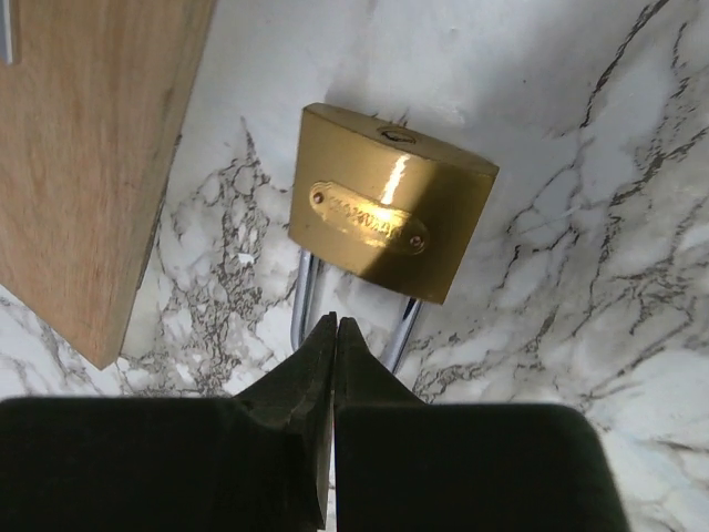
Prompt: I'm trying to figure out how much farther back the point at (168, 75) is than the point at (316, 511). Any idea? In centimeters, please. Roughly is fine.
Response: 6 centimetres more distance.

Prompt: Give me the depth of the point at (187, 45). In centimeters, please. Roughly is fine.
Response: 13 centimetres, roughly.

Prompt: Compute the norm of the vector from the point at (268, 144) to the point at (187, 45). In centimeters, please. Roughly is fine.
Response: My estimate is 4 centimetres.

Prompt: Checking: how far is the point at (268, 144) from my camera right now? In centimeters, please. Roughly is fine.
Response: The point at (268, 144) sits about 15 centimetres away.

